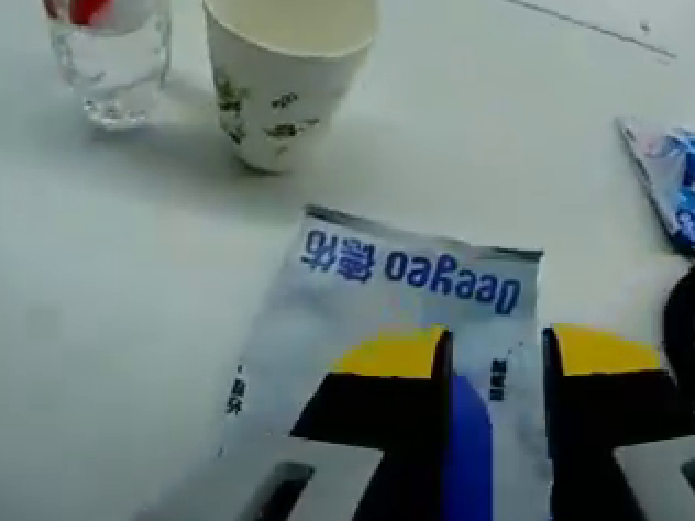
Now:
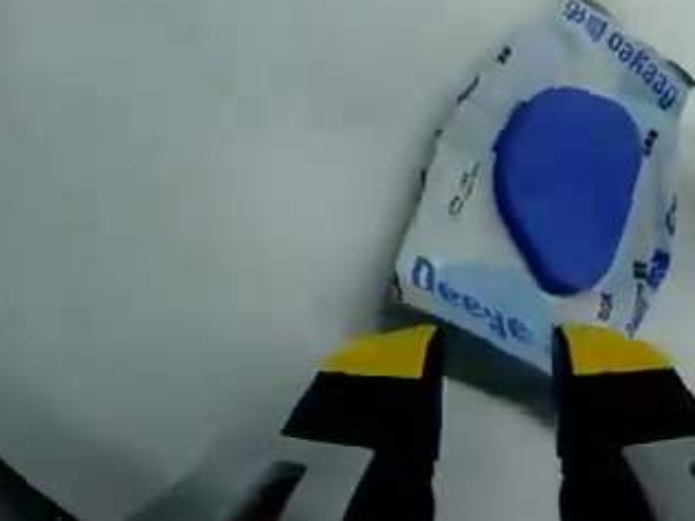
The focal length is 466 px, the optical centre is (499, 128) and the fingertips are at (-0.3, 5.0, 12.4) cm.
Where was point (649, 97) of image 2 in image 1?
[478, 312]
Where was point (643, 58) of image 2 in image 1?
[448, 268]
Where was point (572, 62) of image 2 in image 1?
[339, 335]
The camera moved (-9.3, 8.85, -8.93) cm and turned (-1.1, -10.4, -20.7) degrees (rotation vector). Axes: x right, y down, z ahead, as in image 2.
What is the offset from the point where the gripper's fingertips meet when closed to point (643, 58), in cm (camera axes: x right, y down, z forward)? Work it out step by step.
Match in image 1: (448, 268)
Lens distortion: small
With the camera's turn undone = (448, 268) rotated by (1.1, 10.4, 20.7) degrees = (487, 245)
Parallax in y = 245 - 58 = 187 px
Pixels from centre = 245 - 128 = 117 px
Depth = (focal length · move down - pixels from centre · move ahead) / parallax = (466 · 8.85 - 117 · (-8.93)) / 187 = (4124.1 - (-1044.81)) / 187 = 5168.91 / 187 = 27.6 cm
Right of the camera ≈ 8.9 cm
Down from the camera ≈ -4.3 cm
Offset = (right, down, depth) - fingertips = (8.9, -4.3, 27.6) - (-0.3, 5.0, 12.4) = (9.2, -9.3, 15.2) cm
Is that point where the fingertips would close? no
